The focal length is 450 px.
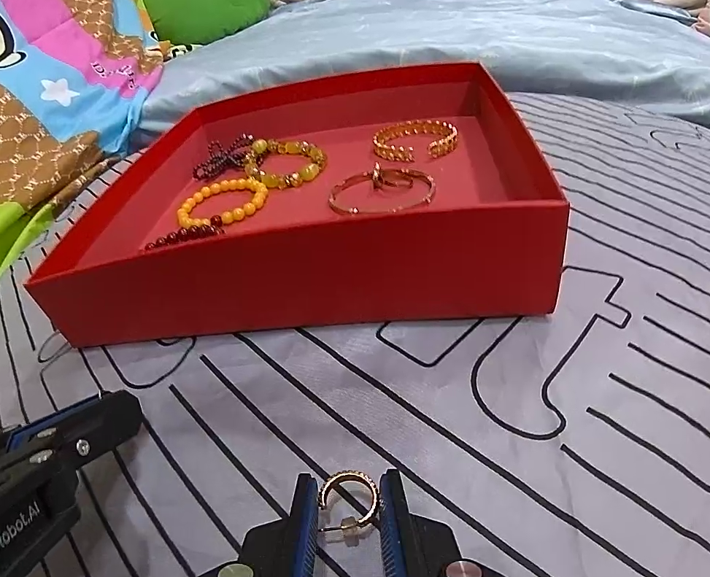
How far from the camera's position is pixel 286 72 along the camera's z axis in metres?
0.494

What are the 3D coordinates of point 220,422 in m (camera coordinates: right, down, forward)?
(-0.052, 0.050, 0.161)

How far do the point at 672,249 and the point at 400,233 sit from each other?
5.86 inches

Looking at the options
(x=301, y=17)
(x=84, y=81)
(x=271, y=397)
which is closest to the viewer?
(x=271, y=397)

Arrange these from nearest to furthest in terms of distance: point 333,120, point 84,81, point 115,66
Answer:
1. point 333,120
2. point 84,81
3. point 115,66

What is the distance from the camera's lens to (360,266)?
160 millimetres

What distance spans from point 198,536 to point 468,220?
136 millimetres

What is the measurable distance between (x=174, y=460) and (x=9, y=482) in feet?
0.274

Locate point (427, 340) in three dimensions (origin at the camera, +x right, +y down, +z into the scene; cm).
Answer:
(2.8, 1.9, 17.1)

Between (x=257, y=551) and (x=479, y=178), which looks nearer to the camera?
(x=257, y=551)

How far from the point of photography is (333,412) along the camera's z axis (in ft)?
0.508

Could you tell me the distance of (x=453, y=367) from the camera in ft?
0.523

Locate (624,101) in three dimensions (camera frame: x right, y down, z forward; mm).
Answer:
(301, -230, 421)

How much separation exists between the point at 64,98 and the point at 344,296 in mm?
582

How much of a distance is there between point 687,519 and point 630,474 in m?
0.026

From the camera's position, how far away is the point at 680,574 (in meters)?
0.085

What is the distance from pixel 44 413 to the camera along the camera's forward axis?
18.3cm

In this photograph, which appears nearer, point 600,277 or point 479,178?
point 600,277

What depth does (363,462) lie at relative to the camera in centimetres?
13.8

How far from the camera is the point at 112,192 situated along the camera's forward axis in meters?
0.256

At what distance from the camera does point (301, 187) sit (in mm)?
291

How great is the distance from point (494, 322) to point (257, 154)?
0.240 meters

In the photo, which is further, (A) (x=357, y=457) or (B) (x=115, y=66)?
(B) (x=115, y=66)
